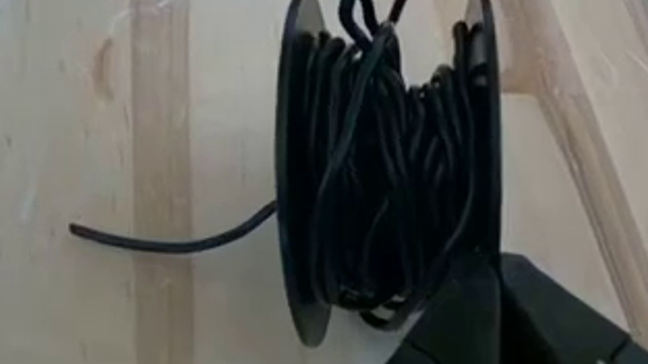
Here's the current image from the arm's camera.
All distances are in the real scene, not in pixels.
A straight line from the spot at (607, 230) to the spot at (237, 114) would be 10 cm long.
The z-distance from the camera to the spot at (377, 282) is 12 cm.
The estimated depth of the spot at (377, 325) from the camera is 15 cm.
